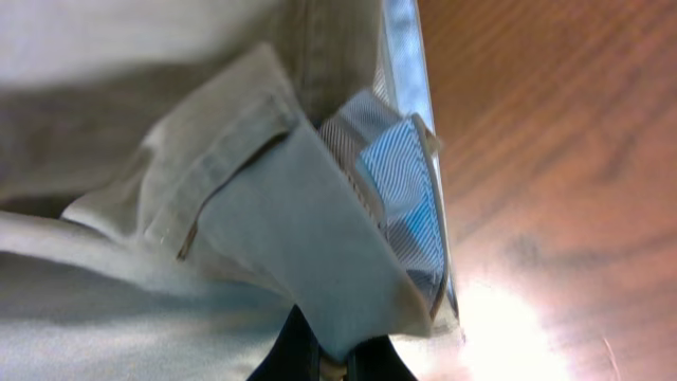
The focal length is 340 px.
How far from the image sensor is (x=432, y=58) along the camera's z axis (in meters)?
0.164

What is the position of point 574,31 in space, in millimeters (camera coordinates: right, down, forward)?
(107, -70, 151)

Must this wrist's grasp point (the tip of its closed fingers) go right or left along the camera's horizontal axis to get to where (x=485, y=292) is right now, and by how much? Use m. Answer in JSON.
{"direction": "right", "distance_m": 0.079}

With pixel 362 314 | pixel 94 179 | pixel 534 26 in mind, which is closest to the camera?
pixel 362 314

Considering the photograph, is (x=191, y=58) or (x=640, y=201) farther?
(x=191, y=58)

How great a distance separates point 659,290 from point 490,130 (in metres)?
0.114

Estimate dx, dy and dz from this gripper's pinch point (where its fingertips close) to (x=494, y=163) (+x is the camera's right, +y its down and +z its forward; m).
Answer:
(0.078, -0.047, 0.073)

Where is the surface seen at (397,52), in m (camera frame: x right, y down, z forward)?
(0.030, -0.066, 0.166)

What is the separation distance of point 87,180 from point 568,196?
0.272 m

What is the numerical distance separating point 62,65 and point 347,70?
16.9cm

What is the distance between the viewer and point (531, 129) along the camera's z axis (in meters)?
0.162

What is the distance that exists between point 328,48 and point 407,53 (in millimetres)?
40

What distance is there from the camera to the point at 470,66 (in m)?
0.161

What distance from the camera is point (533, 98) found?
160 mm

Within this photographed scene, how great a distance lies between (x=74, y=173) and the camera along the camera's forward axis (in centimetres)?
21.3

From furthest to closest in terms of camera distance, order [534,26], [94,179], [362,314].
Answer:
[94,179], [534,26], [362,314]

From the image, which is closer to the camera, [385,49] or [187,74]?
[385,49]

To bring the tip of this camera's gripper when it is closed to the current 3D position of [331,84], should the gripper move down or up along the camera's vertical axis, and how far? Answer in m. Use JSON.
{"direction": "up", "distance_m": 0.089}

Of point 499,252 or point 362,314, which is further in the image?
point 499,252

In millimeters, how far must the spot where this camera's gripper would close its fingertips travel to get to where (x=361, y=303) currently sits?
12

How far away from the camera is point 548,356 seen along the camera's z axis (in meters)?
0.182

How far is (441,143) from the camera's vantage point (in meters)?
0.165

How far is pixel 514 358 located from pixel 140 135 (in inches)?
9.82

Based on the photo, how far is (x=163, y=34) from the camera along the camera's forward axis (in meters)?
0.187

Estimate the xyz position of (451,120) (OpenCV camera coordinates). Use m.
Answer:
(0.056, -0.034, 0.167)

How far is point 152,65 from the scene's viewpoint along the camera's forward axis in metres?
0.194

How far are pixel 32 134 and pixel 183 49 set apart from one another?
0.113 meters
